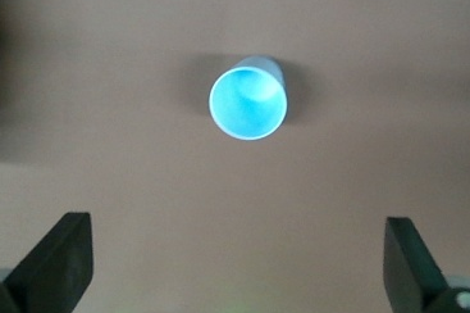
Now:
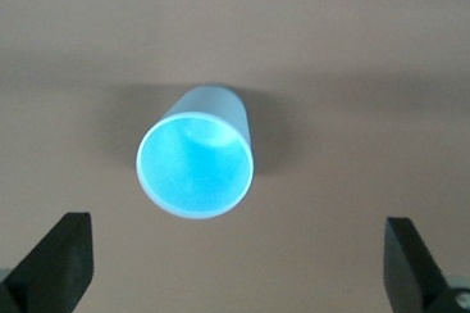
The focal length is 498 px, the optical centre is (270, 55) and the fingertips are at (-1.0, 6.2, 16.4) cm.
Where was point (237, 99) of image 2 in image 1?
[277, 66]
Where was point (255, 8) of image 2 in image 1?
[293, 4]
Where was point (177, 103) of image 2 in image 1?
[237, 64]
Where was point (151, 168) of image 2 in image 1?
[218, 104]
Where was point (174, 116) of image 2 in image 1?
[236, 68]
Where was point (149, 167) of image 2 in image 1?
[216, 102]
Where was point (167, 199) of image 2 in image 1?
[226, 125]
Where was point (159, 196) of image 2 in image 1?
[222, 122]
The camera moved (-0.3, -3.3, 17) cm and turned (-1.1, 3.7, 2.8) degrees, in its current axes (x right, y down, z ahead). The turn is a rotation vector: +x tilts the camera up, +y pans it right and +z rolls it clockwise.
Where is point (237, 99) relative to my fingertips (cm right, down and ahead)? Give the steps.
In image 1: (277, 66)
Lens distortion: small
Without the rotation = (277, 66) rotated by (1.1, -3.7, -2.8) degrees = (245, 57)
Disparity in y = 57 - 99 = -42 px
Pixels from centre = 57 - 55 = 2 px
Depth = (focal length * move down - pixels from centre * move ahead) / disparity = (498 * (-3.3) - 2 * 17) / (-42) = (-1643.4 - 34) / (-42) = -1677.4 / (-42) = 39.9 cm
Right of the camera = (x - centre x) * depth / focal length = (237 - 270) * 39.9 / 498 = -2.6 cm
Down from the camera = (y - centre y) * depth / focal length = (99 - 55) * 39.9 / 498 = 3.5 cm
From the fingertips = (right, down, depth) - fingertips = (-2.6, 3.5, 39.9) - (-1.0, 6.2, 16.4) = (-1.6, -2.7, 23.5) cm
If I closed now, would that point be between the fingertips? no
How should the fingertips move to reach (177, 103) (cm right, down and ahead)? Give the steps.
In image 1: (237, 64)
Lens distortion: small
Without the rotation = (237, 64) rotated by (1.1, -3.7, -2.8) degrees = (205, 57)
Disparity in y = 57 - 103 = -46 px
Pixels from centre = 57 - 55 = 2 px
Depth = (focal length * move down - pixels from centre * move ahead) / disparity = (498 * (-3.3) - 2 * 17) / (-46) = (-1643.4 - 34) / (-46) = -1677.4 / (-46) = 36.5 cm
Right of the camera = (x - centre x) * depth / focal length = (177 - 270) * 36.5 / 498 = -6.8 cm
Down from the camera = (y - centre y) * depth / focal length = (103 - 55) * 36.5 / 498 = 3.5 cm
From the fingertips = (right, down, depth) - fingertips = (-6.8, 3.5, 36.5) - (-1.0, 6.2, 16.4) = (-5.8, -2.7, 20.1) cm
If I closed now, would that point be between the fingertips? no
